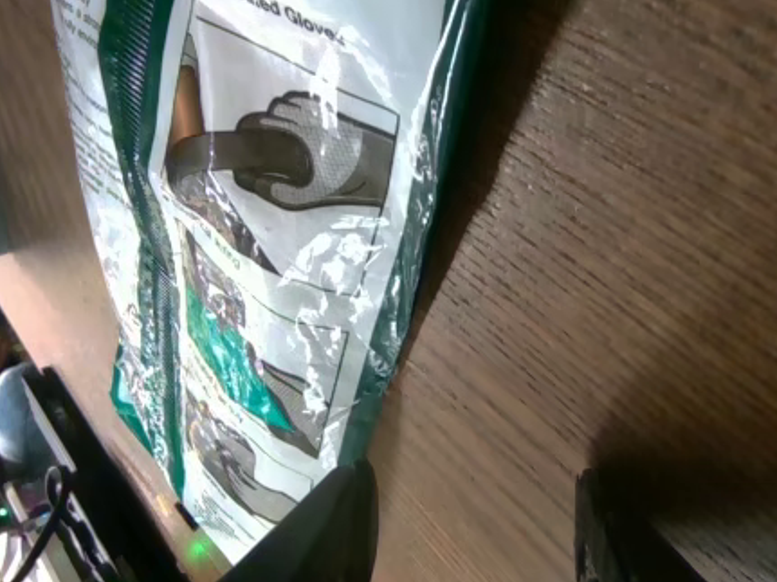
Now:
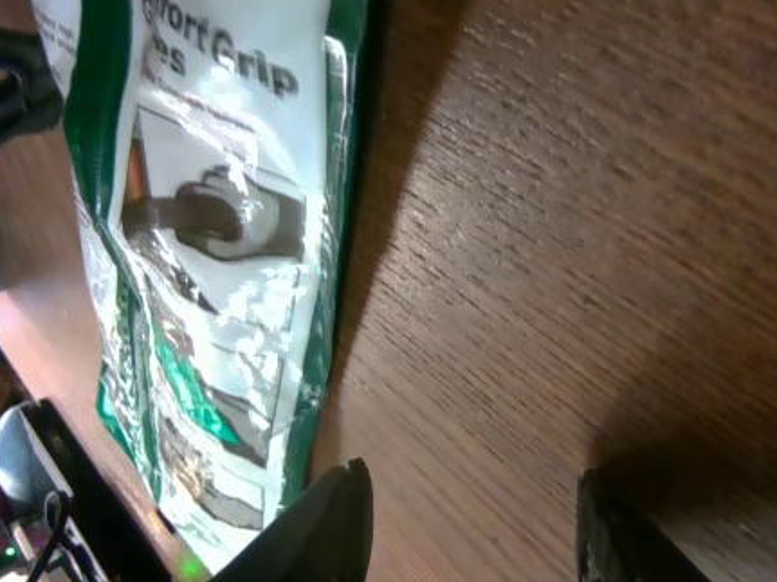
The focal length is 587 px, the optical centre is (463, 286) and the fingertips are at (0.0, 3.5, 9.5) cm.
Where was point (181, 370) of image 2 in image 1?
[226, 342]
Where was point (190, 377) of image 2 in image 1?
[237, 351]
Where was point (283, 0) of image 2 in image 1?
out of view
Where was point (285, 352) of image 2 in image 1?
[352, 323]
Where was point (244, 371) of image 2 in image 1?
[303, 345]
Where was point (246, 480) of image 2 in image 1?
[293, 471]
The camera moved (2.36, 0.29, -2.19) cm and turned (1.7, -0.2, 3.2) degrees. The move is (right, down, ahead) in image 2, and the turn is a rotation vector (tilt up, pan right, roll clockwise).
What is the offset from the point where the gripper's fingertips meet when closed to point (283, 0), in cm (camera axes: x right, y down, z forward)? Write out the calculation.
Same point in image 1: out of view, so can't triangulate
Estimated depth ≈ 8.8 cm
Right of the camera = (x - centre x) · depth / focal length = (283 - 463) · 8.8 / 587 = -2.7 cm
Down from the camera = (y - centre y) · depth / focal length = (0 - 286) · 8.8 / 587 = -4.3 cm
Offset = (right, down, depth) - fingertips = (-2.7, -4.3, 8.8) - (0.0, 3.5, 9.5) = (-2.7, -7.8, -0.7) cm
Would the fingertips close on that exact spot? no
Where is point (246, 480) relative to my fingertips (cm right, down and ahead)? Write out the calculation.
Same point in image 1: (293, 471)
Lens distortion: small
Without the rotation = (293, 471) rotated by (-1.7, 0.2, -3.2) degrees = (305, 499)
Shift in x = 305 - 246 = 59 px
Pixels from centre = 305 - 463 = -158 px
Depth = (focal length · move right - pixels from centre · move ahead) / shift = (587 · 2.36 - (-158) · (-2.19)) / 59 = (1385.32 - 346.02) / 59 = 1039.3 / 59 = 17.6 cm
Right of the camera = (x - centre x) · depth / focal length = (246 - 463) · 17.6 / 587 = -6.5 cm
Down from the camera = (y - centre y) · depth / focal length = (480 - 286) · 17.6 / 587 = 5.8 cm
Offset = (right, down, depth) - fingertips = (-6.5, 5.8, 17.6) - (0.0, 3.5, 9.5) = (-6.5, 2.3, 8.1) cm
Would the fingertips close on that exact spot? no
